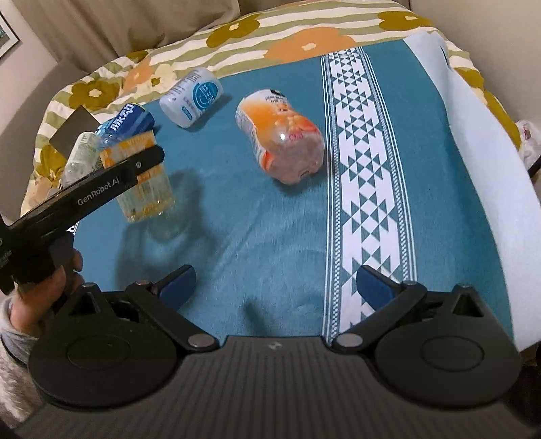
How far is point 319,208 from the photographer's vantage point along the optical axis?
21.6 centimetres

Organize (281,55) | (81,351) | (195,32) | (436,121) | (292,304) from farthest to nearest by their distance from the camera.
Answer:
1. (195,32)
2. (281,55)
3. (436,121)
4. (292,304)
5. (81,351)

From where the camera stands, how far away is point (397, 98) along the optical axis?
0.242 metres

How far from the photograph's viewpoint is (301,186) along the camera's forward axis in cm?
23.2

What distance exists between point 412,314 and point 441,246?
124 millimetres

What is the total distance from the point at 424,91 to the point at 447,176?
0.124 m

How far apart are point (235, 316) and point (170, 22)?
168.9 centimetres

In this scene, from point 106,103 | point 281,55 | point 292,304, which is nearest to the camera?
point 292,304

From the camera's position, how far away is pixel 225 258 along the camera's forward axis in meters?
0.222

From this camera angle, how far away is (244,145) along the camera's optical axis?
0.280 meters

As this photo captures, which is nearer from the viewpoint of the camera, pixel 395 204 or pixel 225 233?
pixel 395 204

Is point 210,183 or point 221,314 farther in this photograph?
point 210,183

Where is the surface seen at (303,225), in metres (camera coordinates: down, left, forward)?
(0.013, -0.025, 0.214)

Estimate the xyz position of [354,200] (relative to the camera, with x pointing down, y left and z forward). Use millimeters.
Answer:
(-8, -69, 208)

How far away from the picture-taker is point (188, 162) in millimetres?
296

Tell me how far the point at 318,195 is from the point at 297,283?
0.080 meters

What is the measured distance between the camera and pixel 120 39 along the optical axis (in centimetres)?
120.4

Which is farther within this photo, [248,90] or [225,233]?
[248,90]

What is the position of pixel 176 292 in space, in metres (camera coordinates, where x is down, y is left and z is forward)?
(0.037, 0.044, 0.103)

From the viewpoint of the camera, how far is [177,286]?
0.105m

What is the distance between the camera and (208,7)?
1.028 meters

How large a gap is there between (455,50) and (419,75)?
0.422 meters

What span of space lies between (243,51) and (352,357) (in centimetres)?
97.2
